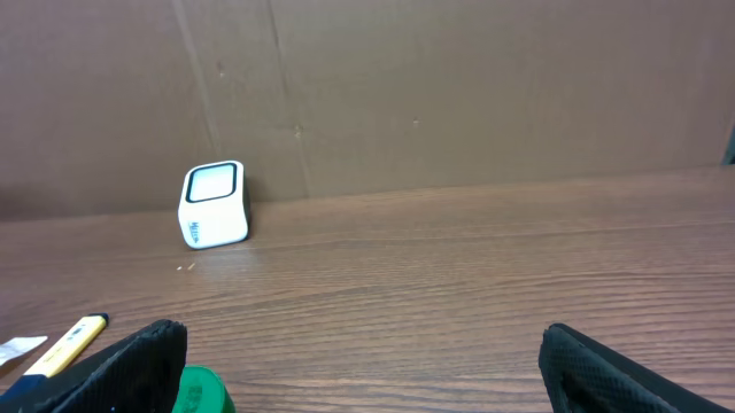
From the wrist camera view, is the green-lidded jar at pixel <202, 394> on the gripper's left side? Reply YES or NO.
YES.
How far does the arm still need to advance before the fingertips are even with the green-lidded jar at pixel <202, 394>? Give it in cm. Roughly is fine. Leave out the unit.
7
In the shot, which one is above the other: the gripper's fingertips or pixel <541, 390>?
The gripper's fingertips.
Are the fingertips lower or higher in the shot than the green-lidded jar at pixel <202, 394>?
Higher.
